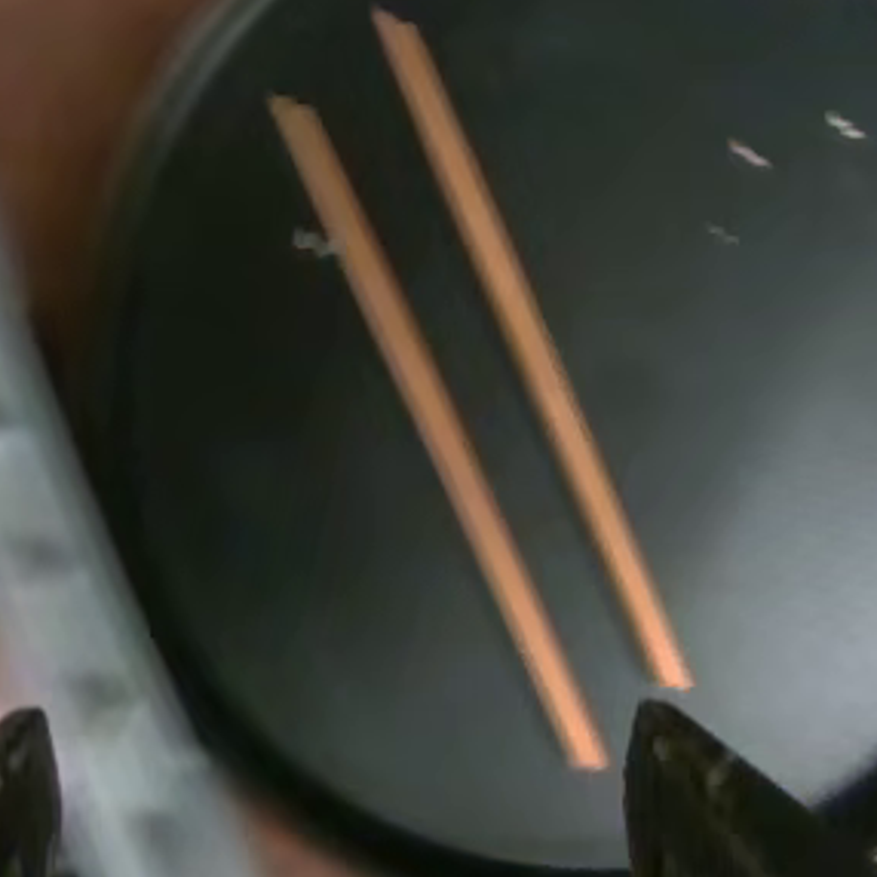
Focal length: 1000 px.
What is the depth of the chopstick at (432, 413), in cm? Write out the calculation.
Physical size ≈ 24.7 cm
Opposite edges: (287, 98), (596, 767)
Size in pixels = √((596 − 287)² + (767 − 98)²) = 737 px
Depth = focal length × physical size ÷ size in pixels = 1000 × 24.7 ÷ 737 = 33.5 cm
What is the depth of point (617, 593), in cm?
34.0
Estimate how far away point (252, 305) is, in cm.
32.3
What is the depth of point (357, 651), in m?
0.332
